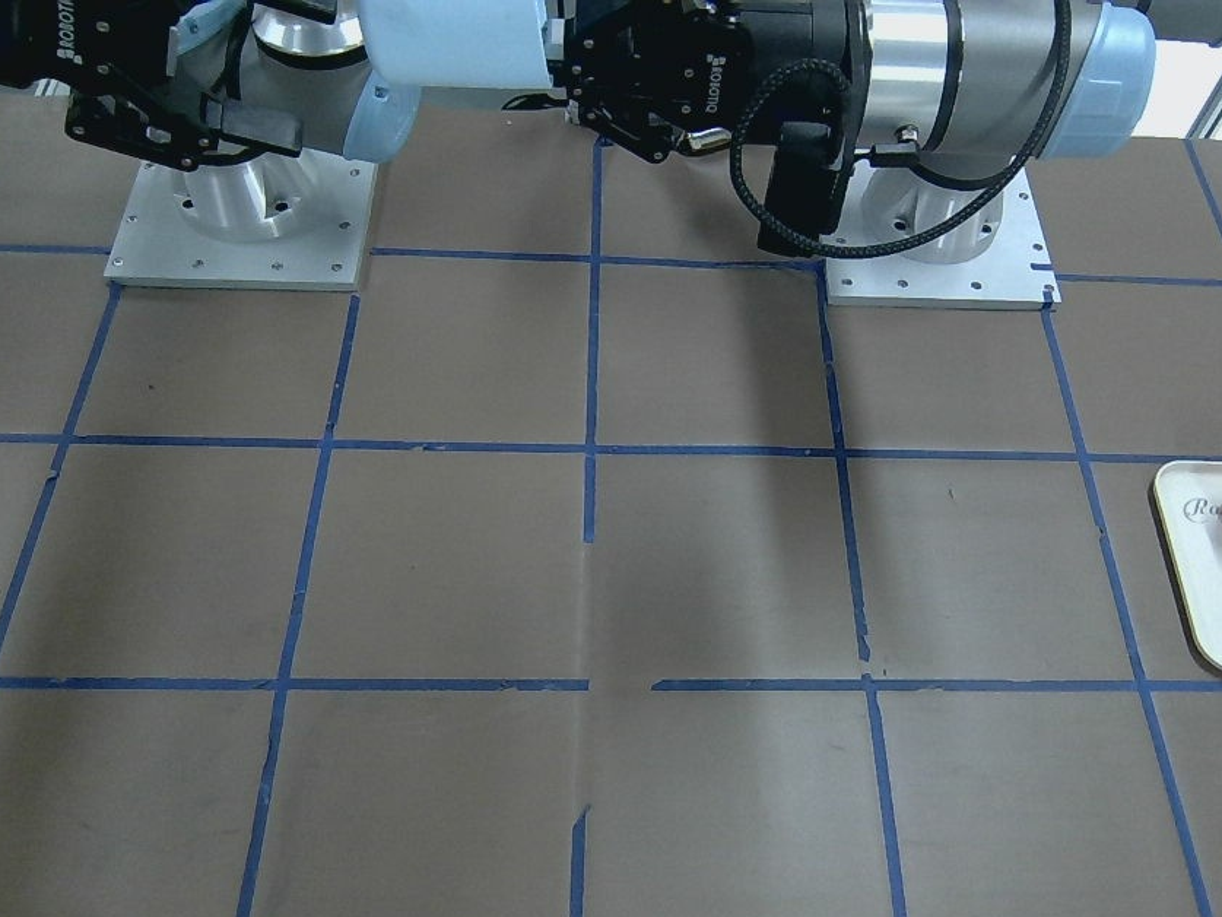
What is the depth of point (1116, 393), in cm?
103.4
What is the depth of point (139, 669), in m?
0.839
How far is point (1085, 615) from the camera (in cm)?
90.5
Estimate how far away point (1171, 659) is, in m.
0.888
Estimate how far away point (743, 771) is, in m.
0.824
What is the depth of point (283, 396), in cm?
98.5
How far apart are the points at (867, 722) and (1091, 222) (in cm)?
67.7
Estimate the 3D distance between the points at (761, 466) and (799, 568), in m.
0.118
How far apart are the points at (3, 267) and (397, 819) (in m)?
0.734
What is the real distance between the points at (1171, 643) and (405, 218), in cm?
88.2
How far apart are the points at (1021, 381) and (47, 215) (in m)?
1.048
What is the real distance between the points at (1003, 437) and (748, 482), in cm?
26.2
